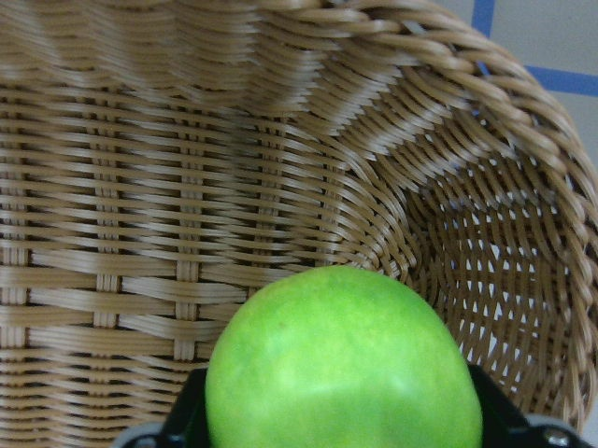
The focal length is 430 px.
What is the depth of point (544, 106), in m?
0.138
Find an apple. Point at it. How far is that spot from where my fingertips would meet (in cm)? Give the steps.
Where the fingertips would meet: at (333, 381), depth ≈ 16.0 cm
Apple: at (334, 358), depth ≈ 12.4 cm
Forward = object depth - fingertip depth = 12.4 - 16.0 = -3.6 cm
Right of the fingertips ≈ -0.2 cm
Down from the fingertips ≈ -1.9 cm
Straight-line distance = sqrt(forward^2 + right^2 + down^2) = sqrt((-3.6)^2 + (-0.2)^2 + (-1.9)^2) = 4.1 cm
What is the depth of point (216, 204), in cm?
18.3
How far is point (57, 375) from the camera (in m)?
0.182
